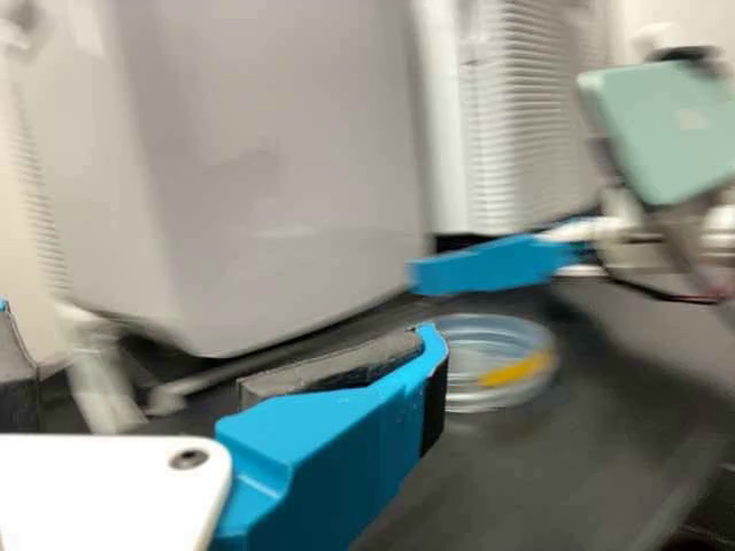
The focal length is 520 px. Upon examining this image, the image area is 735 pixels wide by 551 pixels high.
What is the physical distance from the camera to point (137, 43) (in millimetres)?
340

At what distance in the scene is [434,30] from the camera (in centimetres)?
56.2

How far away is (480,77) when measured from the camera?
575 millimetres

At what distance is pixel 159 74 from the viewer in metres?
0.350
